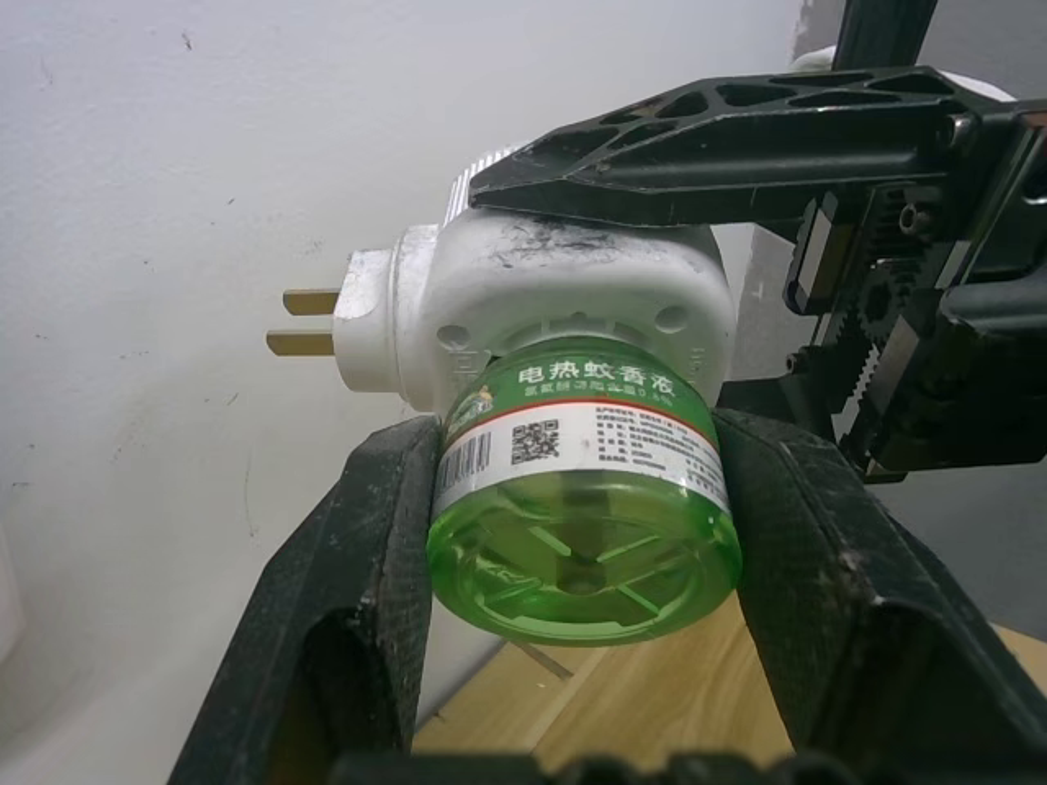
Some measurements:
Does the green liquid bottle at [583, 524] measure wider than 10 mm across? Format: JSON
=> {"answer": true}
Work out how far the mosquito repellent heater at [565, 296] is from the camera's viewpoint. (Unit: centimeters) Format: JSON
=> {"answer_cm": 9.1}
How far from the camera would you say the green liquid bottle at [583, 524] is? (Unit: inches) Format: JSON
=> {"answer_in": 2.9}
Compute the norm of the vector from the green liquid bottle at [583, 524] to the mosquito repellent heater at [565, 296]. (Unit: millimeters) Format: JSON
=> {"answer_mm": 33}
